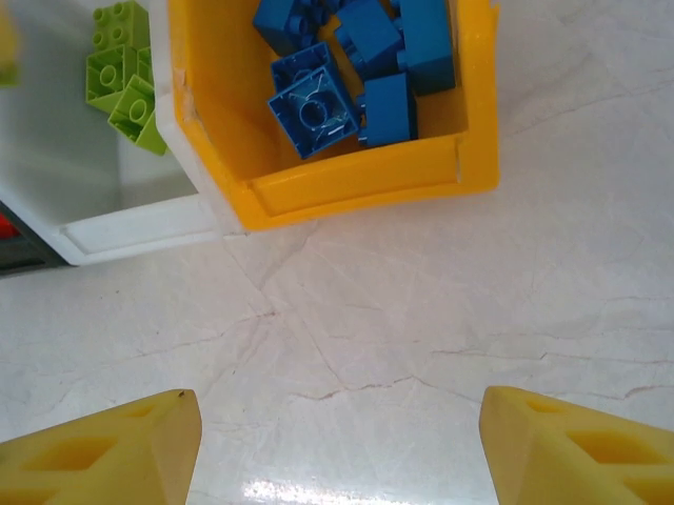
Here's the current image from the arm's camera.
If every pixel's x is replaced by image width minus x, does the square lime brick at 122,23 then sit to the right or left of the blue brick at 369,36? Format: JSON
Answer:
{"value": "right"}
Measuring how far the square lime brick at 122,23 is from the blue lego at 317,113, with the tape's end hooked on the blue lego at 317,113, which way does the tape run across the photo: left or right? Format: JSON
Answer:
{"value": "left"}
